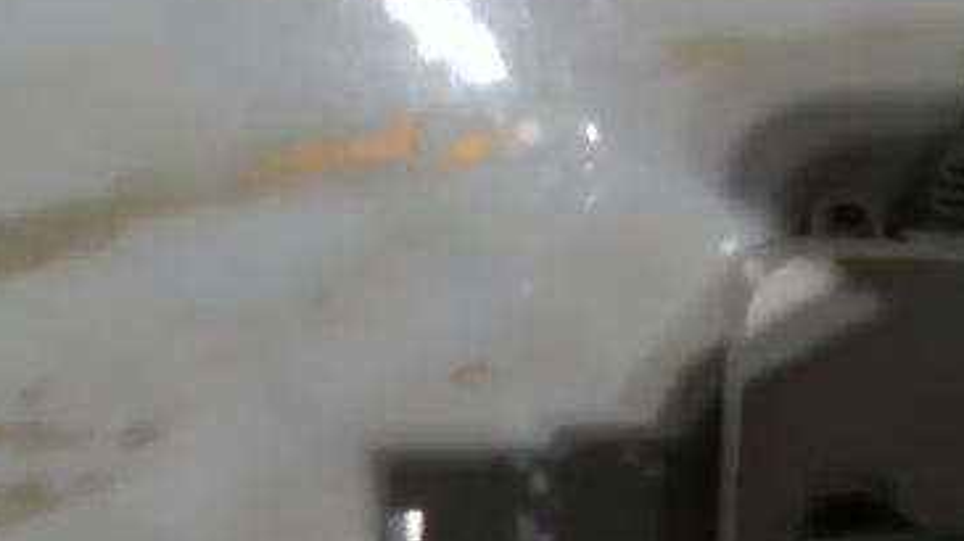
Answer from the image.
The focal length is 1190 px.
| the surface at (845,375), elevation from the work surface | 50 mm. |
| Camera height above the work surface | 259 mm. |
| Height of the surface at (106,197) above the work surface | 0 mm. |
